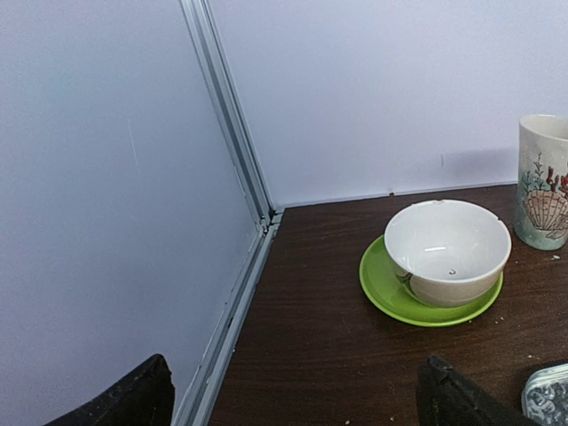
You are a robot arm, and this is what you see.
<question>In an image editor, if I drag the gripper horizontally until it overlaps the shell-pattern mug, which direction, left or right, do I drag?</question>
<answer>right</answer>
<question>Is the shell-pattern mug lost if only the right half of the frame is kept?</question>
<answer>no</answer>
